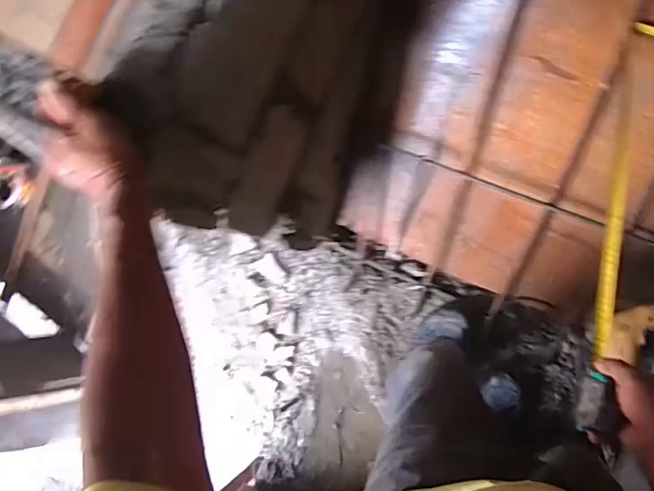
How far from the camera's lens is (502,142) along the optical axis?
1025 millimetres

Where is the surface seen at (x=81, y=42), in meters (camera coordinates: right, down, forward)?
(-1.168, -0.857, 2.226)

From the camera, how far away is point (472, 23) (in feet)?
3.05

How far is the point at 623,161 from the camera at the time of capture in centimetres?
69.6

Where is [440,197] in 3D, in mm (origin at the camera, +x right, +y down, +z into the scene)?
(234, -99, 1128)

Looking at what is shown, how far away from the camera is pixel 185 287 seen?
2021mm

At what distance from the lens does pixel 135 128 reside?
465 mm

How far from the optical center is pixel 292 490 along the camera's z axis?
1560mm

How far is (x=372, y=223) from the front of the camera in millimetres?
1303

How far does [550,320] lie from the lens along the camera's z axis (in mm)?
1265

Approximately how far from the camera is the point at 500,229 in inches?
44.34

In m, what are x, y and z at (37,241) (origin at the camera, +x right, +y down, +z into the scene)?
(-1.345, 0.014, 2.291)
